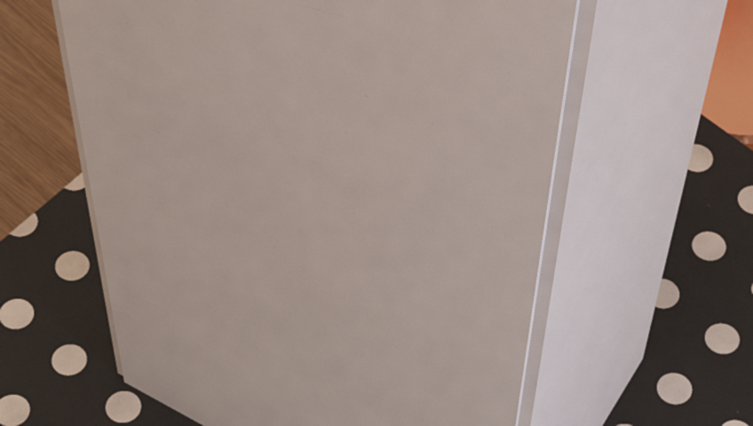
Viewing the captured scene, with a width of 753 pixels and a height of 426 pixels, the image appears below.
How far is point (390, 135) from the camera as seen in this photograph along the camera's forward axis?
112.9cm

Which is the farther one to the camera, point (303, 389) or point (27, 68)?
point (27, 68)

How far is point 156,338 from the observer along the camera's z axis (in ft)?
4.878

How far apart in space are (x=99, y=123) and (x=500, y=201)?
11.11 inches

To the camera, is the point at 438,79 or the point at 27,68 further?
the point at 27,68

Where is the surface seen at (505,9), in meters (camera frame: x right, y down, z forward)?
(0.057, -0.090, 0.994)

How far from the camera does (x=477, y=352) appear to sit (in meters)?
1.258

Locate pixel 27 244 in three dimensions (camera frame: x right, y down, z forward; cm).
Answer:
(-25.3, 2.3, 163.5)

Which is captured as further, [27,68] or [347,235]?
[27,68]

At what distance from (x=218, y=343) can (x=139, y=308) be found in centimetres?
6.2

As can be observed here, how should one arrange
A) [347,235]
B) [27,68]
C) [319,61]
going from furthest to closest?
1. [27,68]
2. [347,235]
3. [319,61]

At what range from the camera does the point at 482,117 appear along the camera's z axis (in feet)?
3.515

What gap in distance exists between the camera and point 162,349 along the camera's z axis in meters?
1.496

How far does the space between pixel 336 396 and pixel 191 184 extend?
19.2 centimetres

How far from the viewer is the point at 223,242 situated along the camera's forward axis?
4.344ft

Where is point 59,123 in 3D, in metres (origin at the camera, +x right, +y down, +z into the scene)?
(-0.379, -0.107, 2.697)

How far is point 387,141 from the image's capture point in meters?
1.135

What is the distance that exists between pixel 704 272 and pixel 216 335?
0.394 metres

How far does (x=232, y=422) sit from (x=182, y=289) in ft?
0.507

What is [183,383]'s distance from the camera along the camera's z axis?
152.2 cm

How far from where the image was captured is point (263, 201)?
1258 mm

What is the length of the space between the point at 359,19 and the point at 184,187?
26.5cm

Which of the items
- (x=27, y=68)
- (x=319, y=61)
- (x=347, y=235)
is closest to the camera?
(x=319, y=61)
